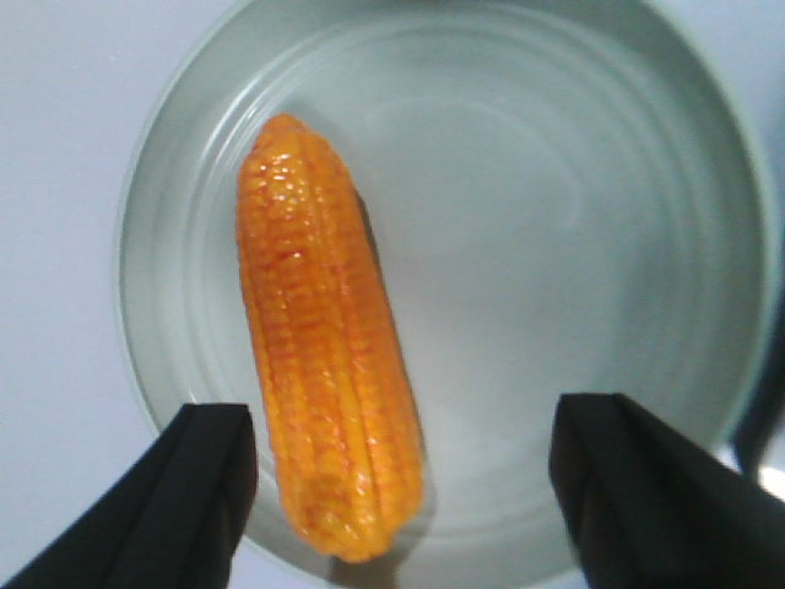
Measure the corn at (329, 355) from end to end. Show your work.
True size ≈ 13.1 cm
Edges: (285, 115), (367, 559)
Apparent size = √((367 - 285)² + (559 - 115)²) = 452 px
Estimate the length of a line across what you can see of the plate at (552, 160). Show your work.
True size ≈ 19.5 cm
Edges: (118, 294), (774, 294)
Apparent size = 774 - 118 = 656 px
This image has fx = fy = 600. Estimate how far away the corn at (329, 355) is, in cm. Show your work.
Depth = focal length × true size / apparent size = 600 × 13.1 / 452 = 17.4 cm
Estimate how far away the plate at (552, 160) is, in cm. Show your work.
Depth = focal length × true size / apparent size = 600 × 19.5 / 656 = 17.8 cm
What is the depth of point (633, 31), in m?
0.164
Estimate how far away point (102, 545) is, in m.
0.075
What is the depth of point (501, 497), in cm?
19.1
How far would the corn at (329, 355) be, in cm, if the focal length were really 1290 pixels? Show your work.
Depth = focal length × true size / apparent size = 1290 × 13.1 / 452 = 37.4 cm
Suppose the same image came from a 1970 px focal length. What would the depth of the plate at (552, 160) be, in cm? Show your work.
Depth = focal length × true size / apparent size = 1970 × 19.5 / 656 = 58.6 cm
